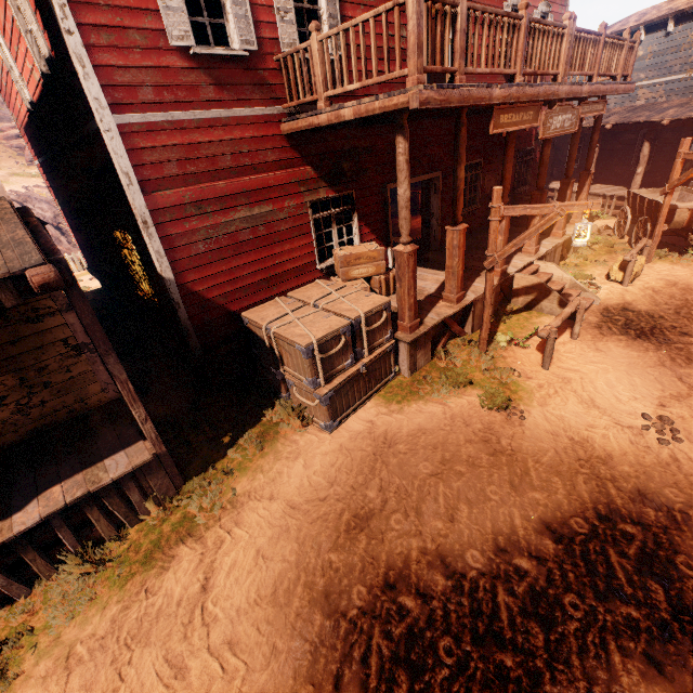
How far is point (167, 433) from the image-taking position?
652 centimetres

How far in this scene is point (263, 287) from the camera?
747 cm

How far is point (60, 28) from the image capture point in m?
4.46

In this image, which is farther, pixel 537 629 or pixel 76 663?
pixel 76 663

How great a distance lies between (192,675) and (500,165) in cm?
1514

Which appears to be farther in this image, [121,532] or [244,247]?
[244,247]

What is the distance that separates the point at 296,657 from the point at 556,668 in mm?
2460

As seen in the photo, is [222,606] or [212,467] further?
[212,467]

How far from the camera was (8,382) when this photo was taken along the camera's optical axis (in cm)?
500

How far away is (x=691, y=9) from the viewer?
12805 millimetres

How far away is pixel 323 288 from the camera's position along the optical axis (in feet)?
23.8

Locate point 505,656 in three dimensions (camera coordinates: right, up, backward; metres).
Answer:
(1.50, -2.93, -3.28)

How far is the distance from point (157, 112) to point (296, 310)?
12.1ft

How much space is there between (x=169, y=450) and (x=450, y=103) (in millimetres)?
7170

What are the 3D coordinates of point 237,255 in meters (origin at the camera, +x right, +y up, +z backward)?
(-2.16, 1.81, -6.87)

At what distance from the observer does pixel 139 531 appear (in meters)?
4.89

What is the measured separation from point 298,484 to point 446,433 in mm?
2549

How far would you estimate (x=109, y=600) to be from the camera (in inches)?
163

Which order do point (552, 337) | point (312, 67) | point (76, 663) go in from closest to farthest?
1. point (76, 663)
2. point (312, 67)
3. point (552, 337)

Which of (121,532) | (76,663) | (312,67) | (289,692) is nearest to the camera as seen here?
(289,692)

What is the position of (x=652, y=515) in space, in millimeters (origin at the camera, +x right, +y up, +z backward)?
(3749, -2077, -4246)

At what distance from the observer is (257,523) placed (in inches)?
188

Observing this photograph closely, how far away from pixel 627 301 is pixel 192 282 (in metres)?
10.4
